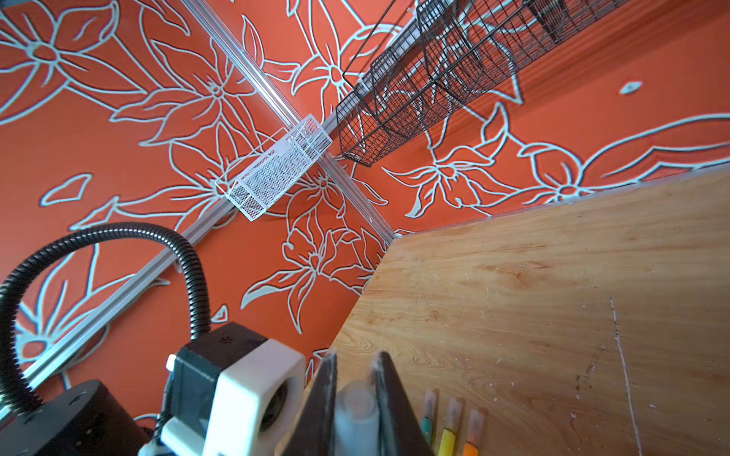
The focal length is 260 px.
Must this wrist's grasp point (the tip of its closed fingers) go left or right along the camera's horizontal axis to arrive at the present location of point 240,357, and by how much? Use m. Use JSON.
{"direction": "left", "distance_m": 0.047}

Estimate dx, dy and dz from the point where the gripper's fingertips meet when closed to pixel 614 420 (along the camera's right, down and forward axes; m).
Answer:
(0.246, 0.127, 0.148)

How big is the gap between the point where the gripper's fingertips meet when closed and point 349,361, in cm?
53.2

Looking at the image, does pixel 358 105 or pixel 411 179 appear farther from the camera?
pixel 411 179

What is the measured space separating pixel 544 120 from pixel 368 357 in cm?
53.1

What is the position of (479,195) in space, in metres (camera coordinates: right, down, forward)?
(0.288, -0.055, 0.597)

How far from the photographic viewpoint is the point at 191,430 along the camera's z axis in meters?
0.102

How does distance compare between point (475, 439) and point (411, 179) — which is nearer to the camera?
point (475, 439)

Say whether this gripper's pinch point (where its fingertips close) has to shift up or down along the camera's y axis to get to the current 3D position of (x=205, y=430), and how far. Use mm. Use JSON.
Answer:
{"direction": "down", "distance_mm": 26}

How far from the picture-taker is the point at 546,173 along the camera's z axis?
0.484 metres

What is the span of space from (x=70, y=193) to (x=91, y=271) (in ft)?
0.481

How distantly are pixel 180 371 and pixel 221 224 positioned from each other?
1.918 ft

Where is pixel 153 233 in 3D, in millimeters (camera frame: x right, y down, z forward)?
(-120, 7, 151)

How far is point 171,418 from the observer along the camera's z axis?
10.8 cm

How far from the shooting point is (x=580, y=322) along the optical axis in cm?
31.8

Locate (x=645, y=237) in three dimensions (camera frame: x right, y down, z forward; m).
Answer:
(0.378, 0.021, 0.333)

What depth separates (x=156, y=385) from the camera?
20.05 inches

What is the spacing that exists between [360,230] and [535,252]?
508 mm

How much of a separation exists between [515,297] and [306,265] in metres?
0.509

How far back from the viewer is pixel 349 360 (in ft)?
1.873

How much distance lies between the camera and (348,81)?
584mm

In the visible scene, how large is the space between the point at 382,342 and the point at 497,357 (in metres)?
0.239

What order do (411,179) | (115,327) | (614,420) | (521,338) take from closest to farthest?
(614,420), (521,338), (115,327), (411,179)

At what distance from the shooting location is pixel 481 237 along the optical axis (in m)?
0.555

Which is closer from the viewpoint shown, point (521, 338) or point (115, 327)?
point (521, 338)

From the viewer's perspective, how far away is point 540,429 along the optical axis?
0.274m

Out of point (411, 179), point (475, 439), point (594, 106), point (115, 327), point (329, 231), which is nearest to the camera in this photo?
point (475, 439)
